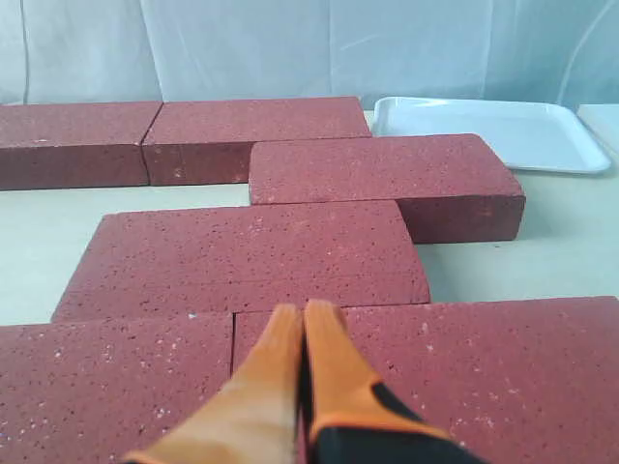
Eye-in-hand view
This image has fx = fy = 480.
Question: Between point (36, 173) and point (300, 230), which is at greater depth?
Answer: My answer is point (36, 173).

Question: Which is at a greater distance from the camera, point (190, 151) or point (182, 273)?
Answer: Looks like point (190, 151).

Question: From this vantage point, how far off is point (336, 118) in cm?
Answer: The camera is 54.5 centimeters from point (336, 118).

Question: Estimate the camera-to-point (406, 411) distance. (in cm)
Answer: Estimated at 7.3 centimeters.

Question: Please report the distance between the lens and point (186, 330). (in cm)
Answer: 29.0 centimeters, roughly.

